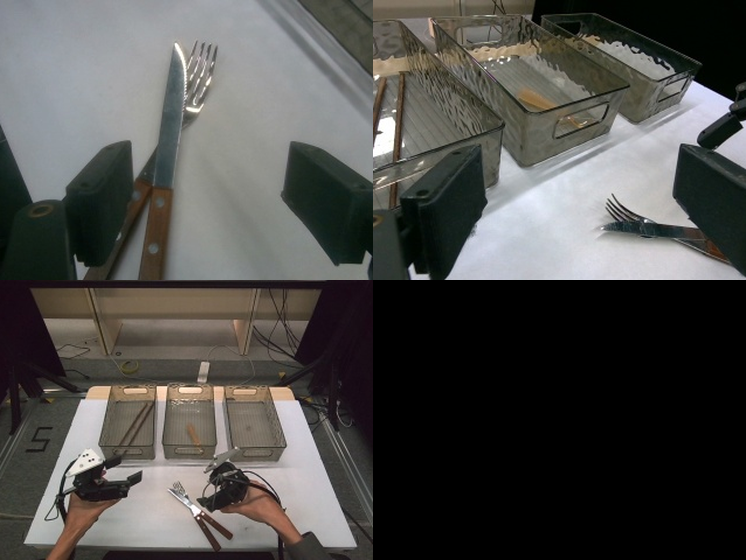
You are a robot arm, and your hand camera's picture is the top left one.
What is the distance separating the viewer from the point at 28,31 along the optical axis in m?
0.217

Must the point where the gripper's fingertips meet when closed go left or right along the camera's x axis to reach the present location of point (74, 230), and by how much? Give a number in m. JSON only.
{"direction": "left", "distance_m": 0.039}

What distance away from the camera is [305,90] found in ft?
0.596

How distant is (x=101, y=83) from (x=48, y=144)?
0.197ft

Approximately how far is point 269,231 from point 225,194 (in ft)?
0.117

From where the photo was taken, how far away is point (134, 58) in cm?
20.0

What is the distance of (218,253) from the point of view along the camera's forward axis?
0.159 metres

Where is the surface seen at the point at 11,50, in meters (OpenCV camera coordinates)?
(-0.149, -0.076, 0.213)

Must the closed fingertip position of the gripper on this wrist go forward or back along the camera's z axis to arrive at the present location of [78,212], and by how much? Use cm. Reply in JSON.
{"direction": "back", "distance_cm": 4.5}

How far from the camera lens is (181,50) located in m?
0.198

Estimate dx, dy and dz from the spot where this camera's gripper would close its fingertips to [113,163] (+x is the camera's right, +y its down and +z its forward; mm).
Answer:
(-32, 1, -30)

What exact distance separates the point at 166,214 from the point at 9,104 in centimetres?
15.4

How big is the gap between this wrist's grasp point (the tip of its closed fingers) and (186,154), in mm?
65

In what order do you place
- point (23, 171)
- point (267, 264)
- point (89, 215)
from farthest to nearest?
1. point (23, 171)
2. point (267, 264)
3. point (89, 215)

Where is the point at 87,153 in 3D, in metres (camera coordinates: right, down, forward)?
(-0.071, 0.010, 0.183)

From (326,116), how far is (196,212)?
111 millimetres

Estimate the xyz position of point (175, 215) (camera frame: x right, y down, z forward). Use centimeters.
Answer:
(-0.7, 5.0, 16.7)

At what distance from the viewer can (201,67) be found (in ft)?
0.634

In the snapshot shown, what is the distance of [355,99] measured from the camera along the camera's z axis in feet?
0.580

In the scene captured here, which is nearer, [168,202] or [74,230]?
[74,230]

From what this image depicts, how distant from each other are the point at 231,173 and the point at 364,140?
0.092 meters

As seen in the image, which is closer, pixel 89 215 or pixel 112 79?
pixel 89 215

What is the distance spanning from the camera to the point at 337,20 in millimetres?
176

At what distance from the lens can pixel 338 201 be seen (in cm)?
7.1

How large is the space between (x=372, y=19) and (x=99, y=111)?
19.0cm

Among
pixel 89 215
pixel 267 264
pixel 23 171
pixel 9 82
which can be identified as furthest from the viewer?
pixel 9 82

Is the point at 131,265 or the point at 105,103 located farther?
the point at 105,103
